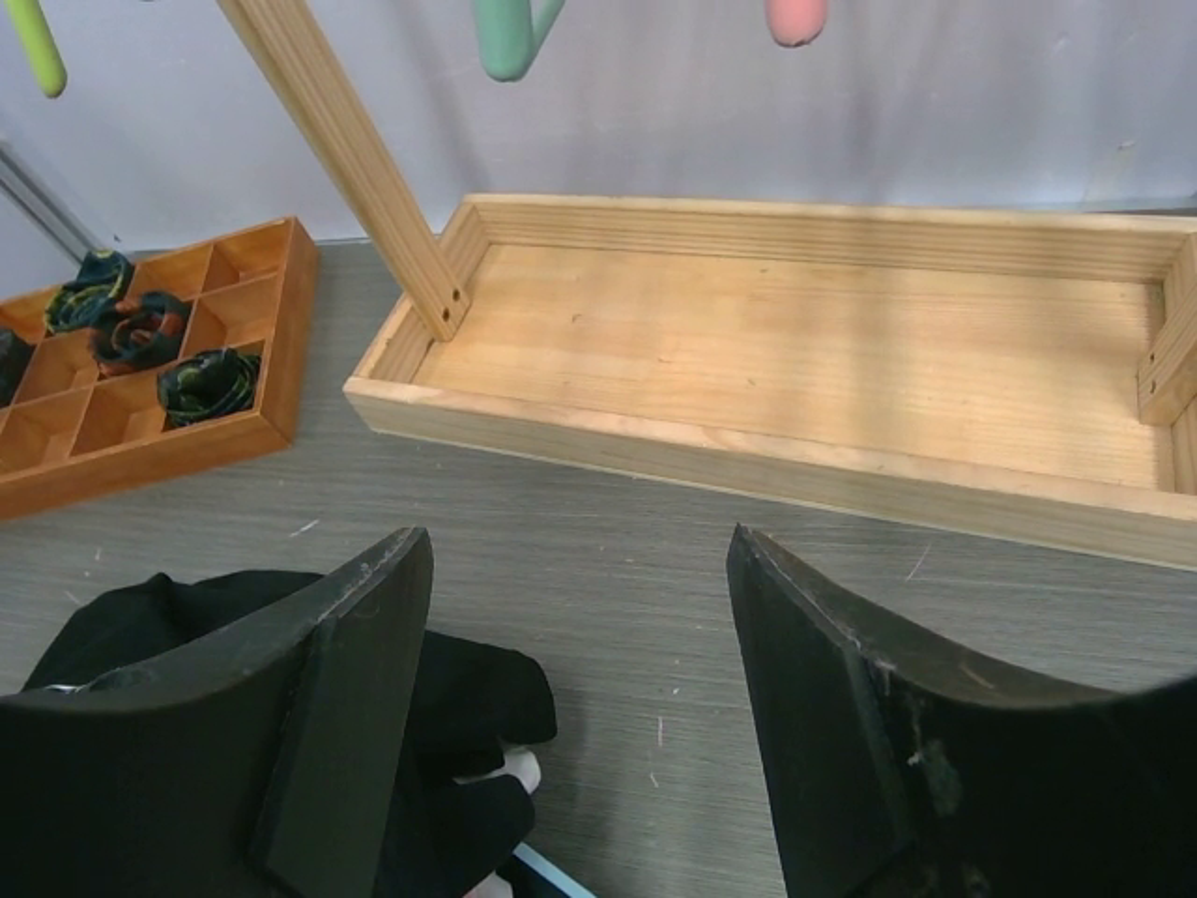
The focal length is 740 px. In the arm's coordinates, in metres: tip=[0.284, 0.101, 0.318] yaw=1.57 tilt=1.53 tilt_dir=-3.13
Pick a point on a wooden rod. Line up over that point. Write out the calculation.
Wooden rod: at (281, 32)
Spot straight below the gripper: (714, 834)
Offset right in the image ≈ -0.181 m
Offset up in the image ≈ 0.370 m
Image right, in the arm's axes = (cos(yaw), sin(yaw)) = (cos(1.57), sin(1.57)) = (0.001, 1.000)
Image up, in the arm's axes = (-sin(yaw), cos(yaw)) = (-1.000, 0.001)
Move = offset right × image right + offset up × image up = -0.181 × (0.001, 1.000) + 0.370 × (-1.000, 0.001) = (-0.370, -0.181) m
Goal = tip + move = (0.284, 0.101) + (-0.370, -0.181) = (-0.086, -0.080) m
Distance to move = √((-0.370)² + (-0.181)²) = 0.412 m
Lined up to begin with (within 0.02 m)? 0.412 ≥ 0.02, so no
